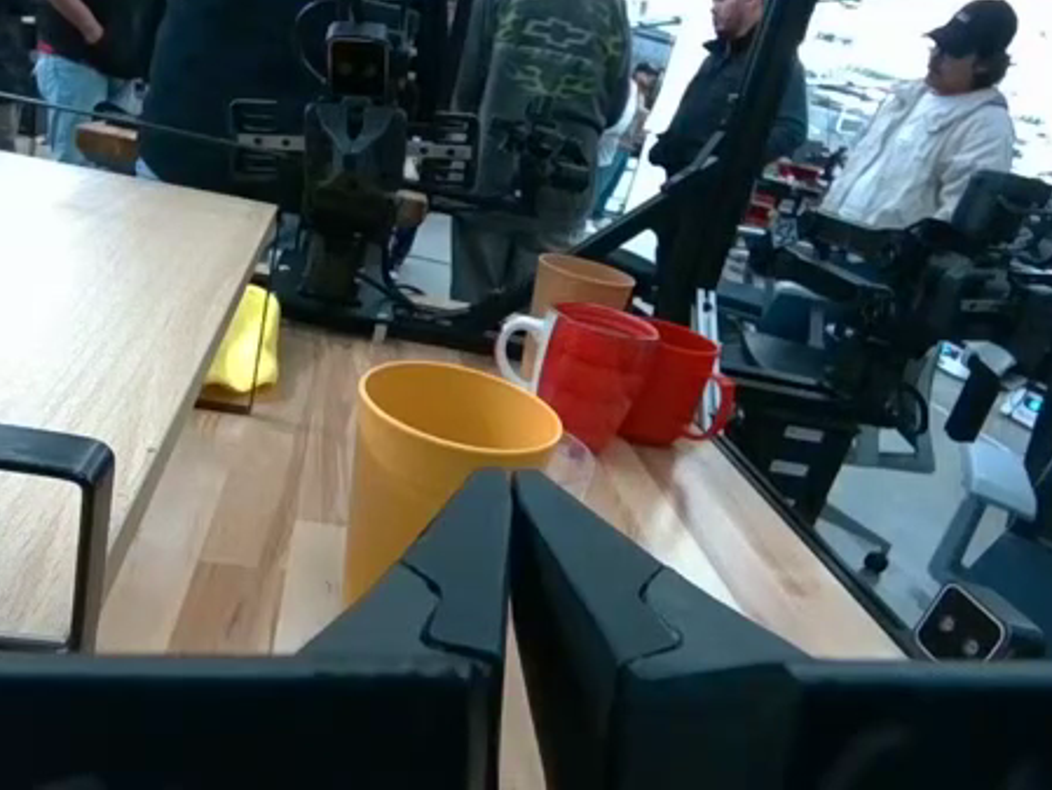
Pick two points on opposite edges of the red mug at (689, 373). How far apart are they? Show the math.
Real span ≈ 9.6 cm
Edges: (671, 444), (700, 335)
Apparent span = √((700 − 671)² + (444 − 335)²) = 113 px
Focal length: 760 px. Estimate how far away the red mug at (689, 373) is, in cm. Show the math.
Distance = focal length × real span ÷ apparent span = 760 × 9.6 ÷ 113 = 64.6 cm
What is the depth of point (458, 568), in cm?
7.3
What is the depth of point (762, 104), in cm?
71.6
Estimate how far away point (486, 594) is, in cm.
6.8
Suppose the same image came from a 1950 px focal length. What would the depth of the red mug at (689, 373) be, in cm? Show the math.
Distance = focal length × real span ÷ apparent span = 1950 × 9.6 ÷ 113 = 165.7 cm
